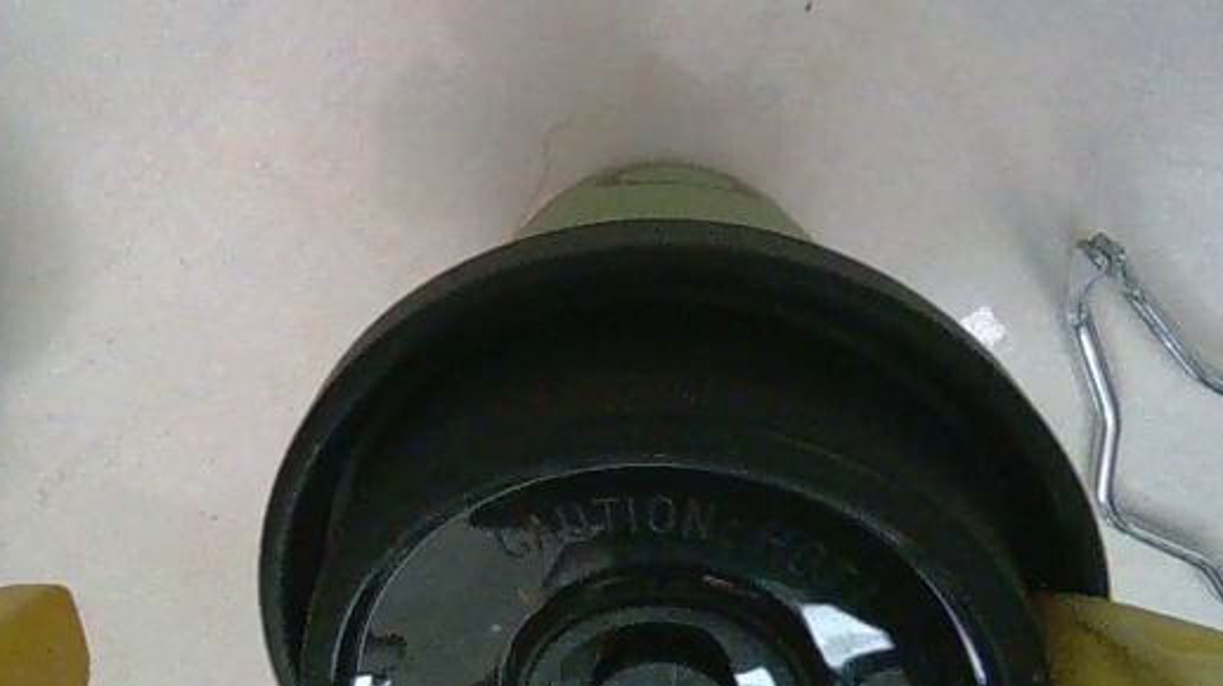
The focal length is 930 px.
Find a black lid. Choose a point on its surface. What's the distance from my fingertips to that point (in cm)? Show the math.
Where the fingertips would meet: pixel (548, 635), depth: about 9.4 cm
Black lid: pixel (663, 528), depth: about 7.8 cm
Ahead = object depth - fingertip depth = 7.8 - 9.4 = -1.6 cm
Right of the fingertips: about 0.9 cm
Down from the fingertips: about -1.5 cm
Straight-line distance = sqrt(ahead^2 + right^2 + down^2) = sqrt((-1.6)^2 + 0.9^2 + (-1.5)^2) = 2.4 cm
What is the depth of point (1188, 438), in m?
0.204
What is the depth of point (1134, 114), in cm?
18.3
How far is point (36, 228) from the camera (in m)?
0.202
